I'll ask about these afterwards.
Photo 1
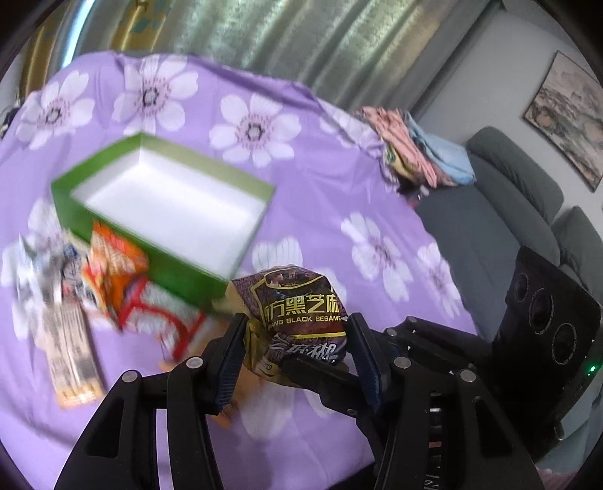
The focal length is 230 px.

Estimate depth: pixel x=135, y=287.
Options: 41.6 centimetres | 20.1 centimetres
20.1 centimetres
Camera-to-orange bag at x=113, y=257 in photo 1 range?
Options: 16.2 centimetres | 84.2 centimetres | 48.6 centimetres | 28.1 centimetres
16.2 centimetres
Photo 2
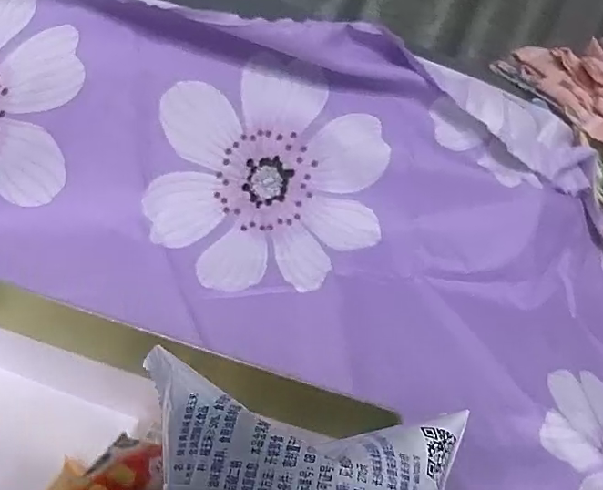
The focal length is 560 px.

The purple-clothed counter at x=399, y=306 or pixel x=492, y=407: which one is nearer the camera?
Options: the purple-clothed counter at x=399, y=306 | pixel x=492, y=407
pixel x=492, y=407
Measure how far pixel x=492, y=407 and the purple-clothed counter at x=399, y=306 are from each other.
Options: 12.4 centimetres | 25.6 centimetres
12.4 centimetres
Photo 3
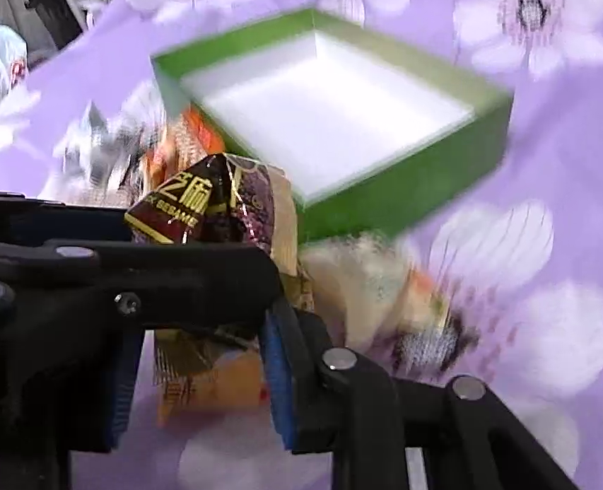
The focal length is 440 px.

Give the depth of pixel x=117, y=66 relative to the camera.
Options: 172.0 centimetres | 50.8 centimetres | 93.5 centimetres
50.8 centimetres
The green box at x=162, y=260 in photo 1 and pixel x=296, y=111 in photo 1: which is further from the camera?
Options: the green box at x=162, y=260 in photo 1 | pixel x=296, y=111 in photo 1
pixel x=296, y=111 in photo 1
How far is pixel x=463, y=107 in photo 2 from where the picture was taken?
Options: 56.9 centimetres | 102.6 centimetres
56.9 centimetres
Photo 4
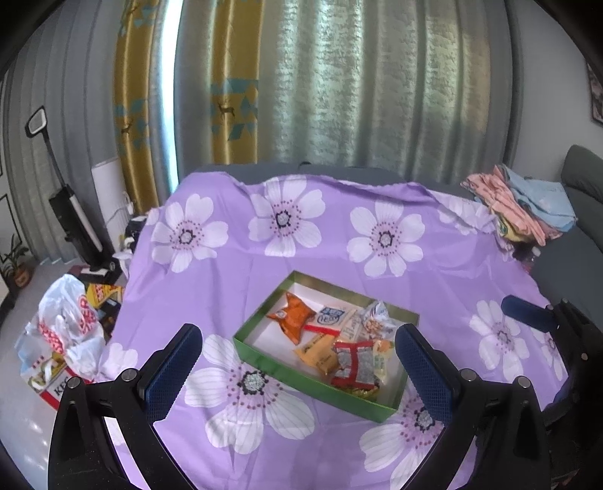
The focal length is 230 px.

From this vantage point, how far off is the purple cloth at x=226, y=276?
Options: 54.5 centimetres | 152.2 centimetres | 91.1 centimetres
54.5 centimetres
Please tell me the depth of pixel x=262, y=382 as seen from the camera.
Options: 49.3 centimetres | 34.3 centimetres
34.3 centimetres
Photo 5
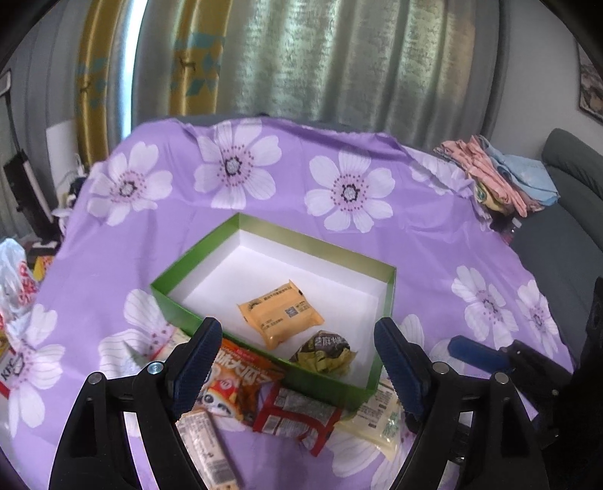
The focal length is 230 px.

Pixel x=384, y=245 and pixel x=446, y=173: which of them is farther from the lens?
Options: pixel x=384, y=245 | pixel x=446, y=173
pixel x=446, y=173
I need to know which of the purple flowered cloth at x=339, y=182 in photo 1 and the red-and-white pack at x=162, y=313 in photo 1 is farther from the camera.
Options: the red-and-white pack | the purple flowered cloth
the purple flowered cloth
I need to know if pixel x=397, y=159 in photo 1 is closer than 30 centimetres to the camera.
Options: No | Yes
No
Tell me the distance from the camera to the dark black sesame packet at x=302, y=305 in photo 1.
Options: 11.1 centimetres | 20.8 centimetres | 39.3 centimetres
11.1 centimetres
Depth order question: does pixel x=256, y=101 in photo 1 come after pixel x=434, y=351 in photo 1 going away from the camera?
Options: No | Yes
Yes
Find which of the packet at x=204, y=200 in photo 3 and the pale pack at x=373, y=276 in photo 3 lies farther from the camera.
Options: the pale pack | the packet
the pale pack
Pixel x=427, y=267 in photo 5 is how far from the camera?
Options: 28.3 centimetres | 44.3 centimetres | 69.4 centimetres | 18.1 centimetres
44.3 centimetres
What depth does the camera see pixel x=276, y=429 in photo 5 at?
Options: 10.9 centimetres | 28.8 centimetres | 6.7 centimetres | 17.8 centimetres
17.8 centimetres
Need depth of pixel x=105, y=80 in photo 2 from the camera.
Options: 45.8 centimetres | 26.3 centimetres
45.8 centimetres
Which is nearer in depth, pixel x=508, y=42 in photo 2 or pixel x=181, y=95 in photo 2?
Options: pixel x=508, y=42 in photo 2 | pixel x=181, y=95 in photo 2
pixel x=181, y=95 in photo 2
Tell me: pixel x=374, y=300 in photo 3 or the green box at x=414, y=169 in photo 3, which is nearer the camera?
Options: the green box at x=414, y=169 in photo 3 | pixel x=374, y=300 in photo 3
pixel x=374, y=300 in photo 3
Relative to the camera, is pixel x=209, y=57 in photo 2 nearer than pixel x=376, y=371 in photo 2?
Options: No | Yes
No
